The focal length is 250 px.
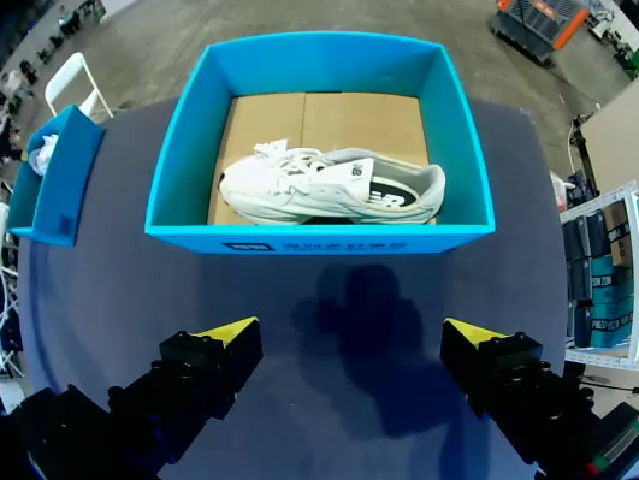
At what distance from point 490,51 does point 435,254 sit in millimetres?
2448

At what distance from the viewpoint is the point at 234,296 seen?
1.157 ft

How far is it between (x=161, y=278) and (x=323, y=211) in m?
0.298

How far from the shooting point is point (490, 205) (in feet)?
0.726

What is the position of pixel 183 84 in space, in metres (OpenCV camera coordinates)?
(-1.060, -1.120, 1.430)

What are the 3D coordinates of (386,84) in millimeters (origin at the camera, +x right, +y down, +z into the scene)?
(111, -274, 375)

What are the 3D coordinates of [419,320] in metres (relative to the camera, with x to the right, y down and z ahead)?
(0.141, 0.118, 0.333)

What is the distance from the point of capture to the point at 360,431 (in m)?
0.304

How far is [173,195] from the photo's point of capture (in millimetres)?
275

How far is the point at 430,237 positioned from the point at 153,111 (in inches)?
24.09

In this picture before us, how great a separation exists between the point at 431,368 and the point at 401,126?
397 millimetres

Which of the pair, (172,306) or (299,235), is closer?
(299,235)

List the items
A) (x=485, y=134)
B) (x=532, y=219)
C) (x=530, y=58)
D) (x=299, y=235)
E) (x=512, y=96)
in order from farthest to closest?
1. (x=530, y=58)
2. (x=512, y=96)
3. (x=485, y=134)
4. (x=532, y=219)
5. (x=299, y=235)

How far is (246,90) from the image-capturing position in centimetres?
39.6

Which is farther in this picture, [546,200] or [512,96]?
[512,96]

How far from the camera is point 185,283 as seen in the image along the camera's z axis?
35.9 cm

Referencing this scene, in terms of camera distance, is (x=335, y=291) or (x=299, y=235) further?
(x=335, y=291)

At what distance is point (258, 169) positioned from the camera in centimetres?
30.1

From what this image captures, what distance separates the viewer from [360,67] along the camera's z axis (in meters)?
0.340

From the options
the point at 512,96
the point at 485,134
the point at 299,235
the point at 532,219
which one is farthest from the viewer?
the point at 512,96

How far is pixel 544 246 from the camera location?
0.341 m

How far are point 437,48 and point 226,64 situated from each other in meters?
0.336

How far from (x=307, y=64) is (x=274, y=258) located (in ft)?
1.012
